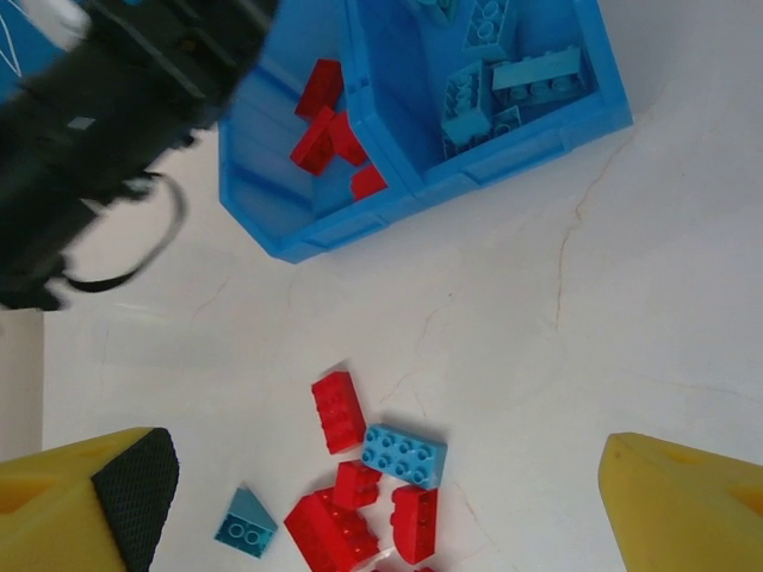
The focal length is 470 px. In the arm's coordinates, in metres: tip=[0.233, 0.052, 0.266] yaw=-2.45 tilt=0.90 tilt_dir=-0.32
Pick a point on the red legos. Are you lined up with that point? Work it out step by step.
Red legos: pixel (335, 129)
Spot straight below the gripper: (603, 424)
Error right in the picture: about -0.200 m
Error up in the picture: about 0.265 m
Picture right, in the arm's axes = (cos(yaw), sin(yaw)) = (cos(-2.45), sin(-2.45)) = (-0.770, -0.638)
Picture up, in the arm's axes = (-sin(yaw), cos(yaw)) = (0.638, -0.770)
Move = error right * picture right + error up * picture up = -0.200 * (-0.770, -0.638) + 0.265 * (0.638, -0.770) = (0.323, -0.076) m
New position = tip + move = (0.233, 0.052) + (0.323, -0.076) = (0.556, -0.024) m
Length of the move = sqrt(0.323^2 + (-0.076)^2) = 0.332 m
Lined up (within 0.02 m)? 0.332 >= 0.02, so no
